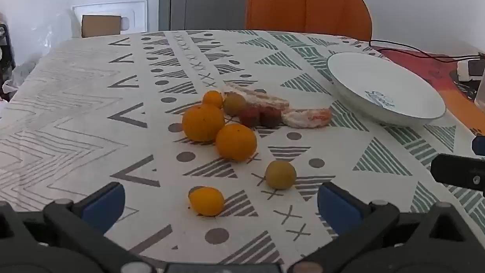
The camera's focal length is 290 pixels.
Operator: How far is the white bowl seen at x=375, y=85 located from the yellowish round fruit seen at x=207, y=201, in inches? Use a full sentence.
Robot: As the crow flies, the white bowl seen at x=375, y=85 to the yellowish round fruit seen at x=207, y=201 is 14.5 inches.
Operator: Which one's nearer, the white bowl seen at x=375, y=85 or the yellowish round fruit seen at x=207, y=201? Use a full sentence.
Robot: Of the white bowl seen at x=375, y=85 and the yellowish round fruit seen at x=207, y=201, the one in front from the camera's view is the yellowish round fruit.
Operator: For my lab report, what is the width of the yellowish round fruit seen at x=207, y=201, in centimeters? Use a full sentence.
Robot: Side to side, the width of the yellowish round fruit seen at x=207, y=201 is about 2.7 centimeters.
